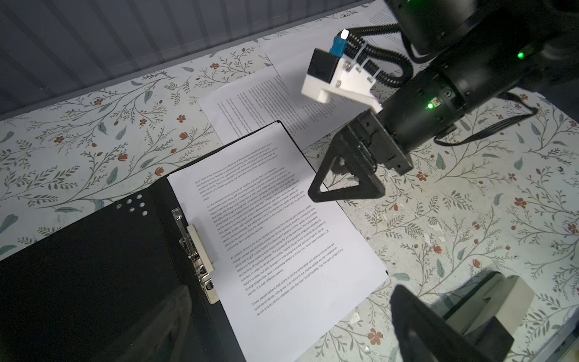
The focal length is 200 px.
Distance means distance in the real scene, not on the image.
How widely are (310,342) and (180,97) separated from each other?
1.503 ft

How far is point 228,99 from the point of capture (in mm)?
418

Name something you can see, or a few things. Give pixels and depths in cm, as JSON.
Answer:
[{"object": "open thin black flat folder", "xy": [79, 266], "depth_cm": 28.4}]

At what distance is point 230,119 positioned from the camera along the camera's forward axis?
0.398 meters

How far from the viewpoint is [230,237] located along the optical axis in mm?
301

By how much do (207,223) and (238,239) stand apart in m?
0.052

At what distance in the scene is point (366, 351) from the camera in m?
0.258

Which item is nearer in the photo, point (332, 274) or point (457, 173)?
point (332, 274)

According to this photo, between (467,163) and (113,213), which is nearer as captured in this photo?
(113,213)

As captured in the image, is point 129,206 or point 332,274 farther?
point 129,206

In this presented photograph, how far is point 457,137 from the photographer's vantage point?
394 mm

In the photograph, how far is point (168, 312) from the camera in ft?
0.256

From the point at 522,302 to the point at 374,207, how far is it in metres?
0.195

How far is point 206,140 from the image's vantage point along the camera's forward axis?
377mm

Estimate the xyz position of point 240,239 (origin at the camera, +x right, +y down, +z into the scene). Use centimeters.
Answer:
(-7.2, 8.1, 30.1)

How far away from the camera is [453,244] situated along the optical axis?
1.030 ft

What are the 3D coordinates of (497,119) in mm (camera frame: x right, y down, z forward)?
(425, -118, 415)

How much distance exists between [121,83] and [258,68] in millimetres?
288
